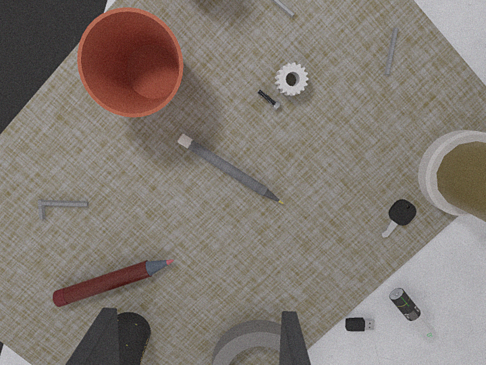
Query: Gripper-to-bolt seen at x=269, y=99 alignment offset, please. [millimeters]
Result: right by 44 mm, up by 73 mm
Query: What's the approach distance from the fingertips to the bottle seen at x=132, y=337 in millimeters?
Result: about 255 mm
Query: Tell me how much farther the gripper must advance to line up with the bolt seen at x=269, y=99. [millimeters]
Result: about 291 mm
